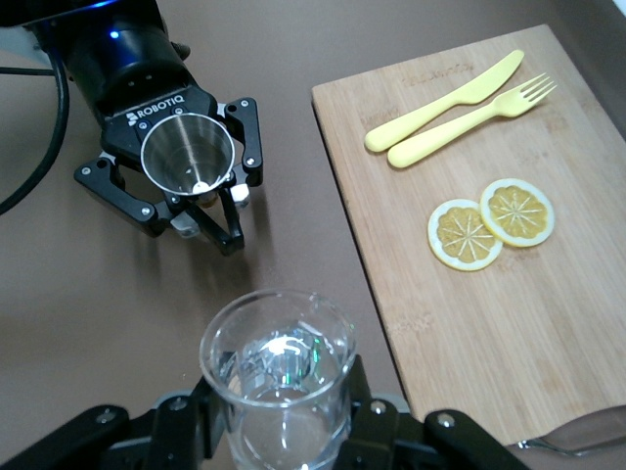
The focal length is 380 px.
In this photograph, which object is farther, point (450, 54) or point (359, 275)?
point (450, 54)

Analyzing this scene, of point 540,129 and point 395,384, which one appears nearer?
point 395,384

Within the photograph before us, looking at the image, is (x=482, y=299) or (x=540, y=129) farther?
(x=540, y=129)

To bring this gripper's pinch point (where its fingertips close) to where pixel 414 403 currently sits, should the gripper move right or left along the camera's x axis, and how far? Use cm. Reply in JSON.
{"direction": "right", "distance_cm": 7.9}

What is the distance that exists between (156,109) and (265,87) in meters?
0.18

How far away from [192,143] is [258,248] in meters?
0.13

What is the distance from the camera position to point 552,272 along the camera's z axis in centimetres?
28.2

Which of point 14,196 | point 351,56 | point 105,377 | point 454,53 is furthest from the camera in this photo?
point 351,56

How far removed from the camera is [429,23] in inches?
15.48

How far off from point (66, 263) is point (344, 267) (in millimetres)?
252

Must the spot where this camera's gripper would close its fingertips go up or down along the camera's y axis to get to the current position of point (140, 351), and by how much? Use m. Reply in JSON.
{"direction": "down", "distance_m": 0.034}

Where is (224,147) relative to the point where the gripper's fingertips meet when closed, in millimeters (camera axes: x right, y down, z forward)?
(-39, -108, 42)

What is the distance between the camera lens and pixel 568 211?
0.972 ft

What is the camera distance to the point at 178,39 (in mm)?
418

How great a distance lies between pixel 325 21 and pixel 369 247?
266mm

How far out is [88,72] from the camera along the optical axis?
0.721ft

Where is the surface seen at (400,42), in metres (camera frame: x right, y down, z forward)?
(0.088, -0.200, 0.387)

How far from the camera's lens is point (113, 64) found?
213 mm

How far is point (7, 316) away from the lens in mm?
328

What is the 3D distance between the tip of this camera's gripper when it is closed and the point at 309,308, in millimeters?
32

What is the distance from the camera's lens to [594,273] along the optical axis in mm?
279

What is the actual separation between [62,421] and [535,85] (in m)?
0.48

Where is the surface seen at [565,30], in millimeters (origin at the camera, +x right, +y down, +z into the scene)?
(249, -205, 373)

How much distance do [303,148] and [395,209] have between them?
0.11 meters

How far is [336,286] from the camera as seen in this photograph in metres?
0.31

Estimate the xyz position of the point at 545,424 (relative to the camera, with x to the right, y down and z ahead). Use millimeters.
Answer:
(153, 125, 250)

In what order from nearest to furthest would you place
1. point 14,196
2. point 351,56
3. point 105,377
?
point 14,196, point 105,377, point 351,56
